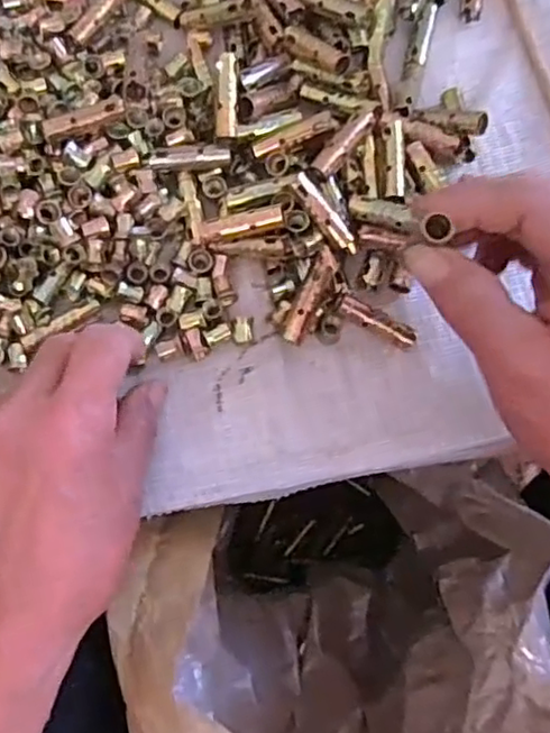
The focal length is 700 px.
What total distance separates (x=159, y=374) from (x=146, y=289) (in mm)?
42

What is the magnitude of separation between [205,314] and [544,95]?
8.59 inches

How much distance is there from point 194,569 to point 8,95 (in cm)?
25.2

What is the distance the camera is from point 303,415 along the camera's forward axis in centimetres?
33.1

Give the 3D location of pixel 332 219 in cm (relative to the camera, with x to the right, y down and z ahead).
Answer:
(2.7, -7.0, 33.3)

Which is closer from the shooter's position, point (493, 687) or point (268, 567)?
point (493, 687)

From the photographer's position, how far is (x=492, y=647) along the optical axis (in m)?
0.389

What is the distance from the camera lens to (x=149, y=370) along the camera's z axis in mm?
329

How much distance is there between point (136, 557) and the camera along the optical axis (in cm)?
35.6

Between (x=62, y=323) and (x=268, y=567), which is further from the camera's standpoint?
(x=268, y=567)

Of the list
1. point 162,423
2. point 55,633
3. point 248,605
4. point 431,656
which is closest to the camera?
point 55,633

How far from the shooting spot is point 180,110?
1.126 ft

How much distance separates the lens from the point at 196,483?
0.317m

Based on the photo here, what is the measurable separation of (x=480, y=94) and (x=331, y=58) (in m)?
0.087

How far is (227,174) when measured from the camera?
34.8 centimetres

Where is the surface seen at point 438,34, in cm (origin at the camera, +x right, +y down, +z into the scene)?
(9.0, -18.5, 38.7)

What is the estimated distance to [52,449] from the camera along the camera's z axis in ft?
0.836

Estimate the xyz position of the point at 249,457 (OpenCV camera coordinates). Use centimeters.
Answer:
(-1.2, 4.2, 32.4)

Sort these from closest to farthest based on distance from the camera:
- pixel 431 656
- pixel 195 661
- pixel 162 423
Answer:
pixel 162 423
pixel 195 661
pixel 431 656

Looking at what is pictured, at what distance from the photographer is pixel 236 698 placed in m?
0.471

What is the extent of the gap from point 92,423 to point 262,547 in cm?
31.0

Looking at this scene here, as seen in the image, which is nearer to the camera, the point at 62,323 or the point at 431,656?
the point at 62,323

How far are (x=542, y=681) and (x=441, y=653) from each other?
0.098 metres
